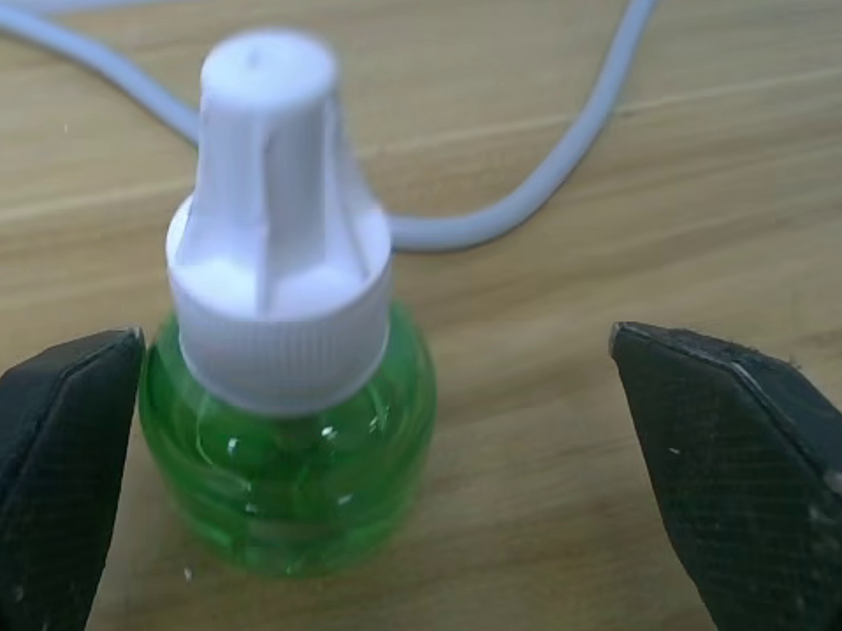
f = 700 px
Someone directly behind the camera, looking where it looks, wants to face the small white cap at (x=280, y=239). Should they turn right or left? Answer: left
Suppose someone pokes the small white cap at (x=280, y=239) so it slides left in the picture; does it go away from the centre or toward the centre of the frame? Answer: away from the centre
